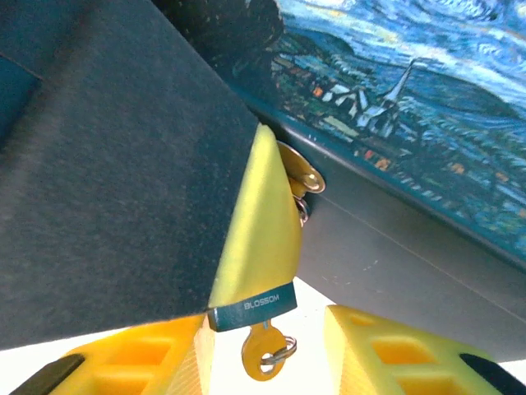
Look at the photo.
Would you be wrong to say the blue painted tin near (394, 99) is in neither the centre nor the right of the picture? Yes
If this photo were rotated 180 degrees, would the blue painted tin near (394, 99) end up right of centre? No
